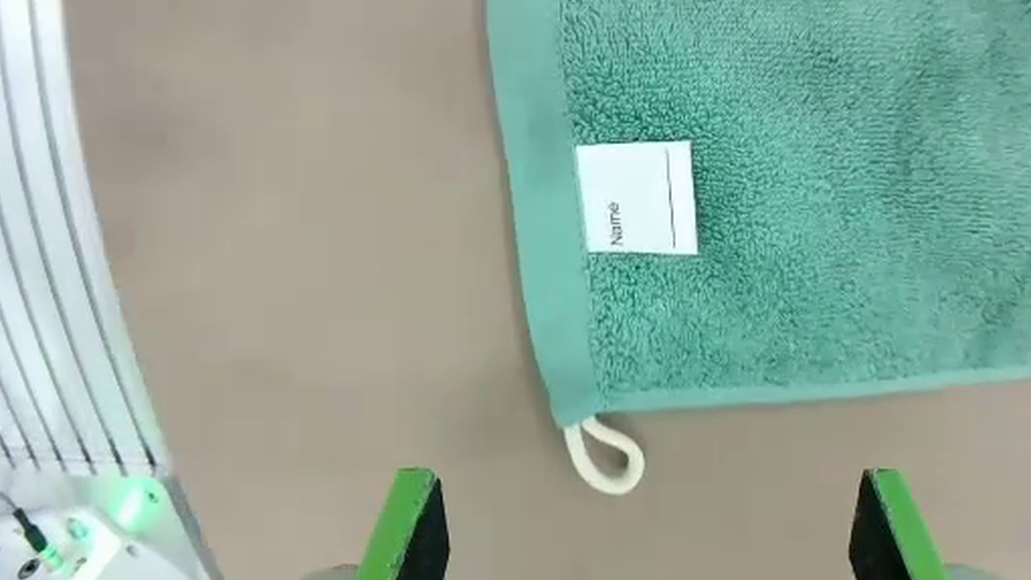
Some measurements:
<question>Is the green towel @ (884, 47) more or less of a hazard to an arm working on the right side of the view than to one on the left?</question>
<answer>more</answer>
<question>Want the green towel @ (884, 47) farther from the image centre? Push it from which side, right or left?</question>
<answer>left</answer>
